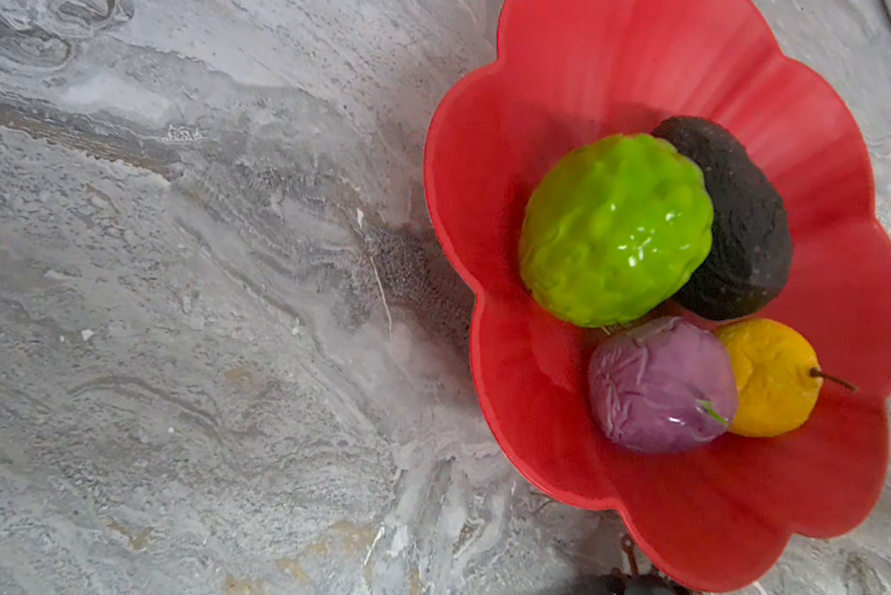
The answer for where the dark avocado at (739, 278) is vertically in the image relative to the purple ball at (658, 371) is up.
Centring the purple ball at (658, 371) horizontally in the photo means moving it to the left.
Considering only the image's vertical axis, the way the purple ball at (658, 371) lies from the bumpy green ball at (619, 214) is down.
